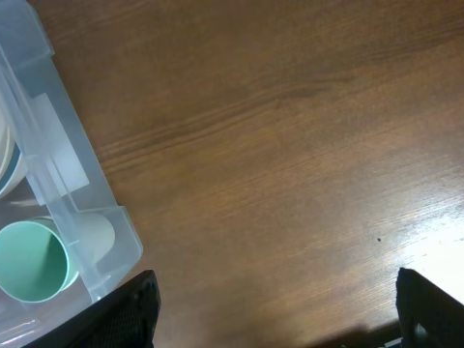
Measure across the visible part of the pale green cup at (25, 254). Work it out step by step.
Physical size ≈ 7.5 cm
Edges: (11, 224), (48, 300)
Size in the image = √((48 - 11)² + (300 - 224)²) = 85 px
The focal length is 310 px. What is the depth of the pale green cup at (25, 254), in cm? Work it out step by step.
Distance = focal length · physical size / size in the image = 310 · 7.5 / 85 = 27.4 cm
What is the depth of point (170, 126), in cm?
39.2
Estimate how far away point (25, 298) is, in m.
0.285
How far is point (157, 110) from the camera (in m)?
0.391
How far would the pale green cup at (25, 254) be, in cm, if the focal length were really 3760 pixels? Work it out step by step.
Distance = focal length · physical size / size in the image = 3760 · 7.5 / 85 = 331.8 cm
